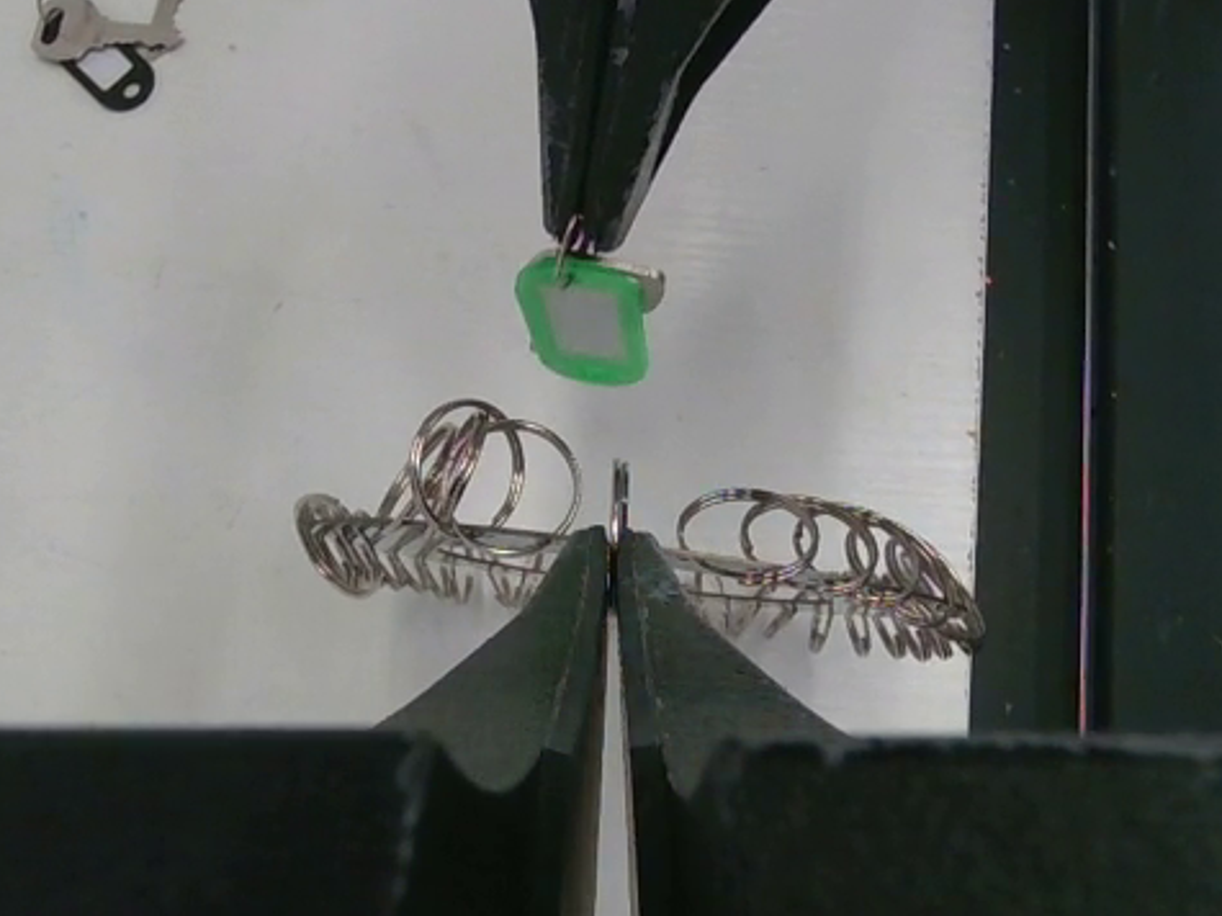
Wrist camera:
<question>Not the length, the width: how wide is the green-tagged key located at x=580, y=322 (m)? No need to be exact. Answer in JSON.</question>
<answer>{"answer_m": 0.02}</answer>
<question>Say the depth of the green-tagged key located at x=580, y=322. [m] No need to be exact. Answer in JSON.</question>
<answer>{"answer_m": 0.18}</answer>
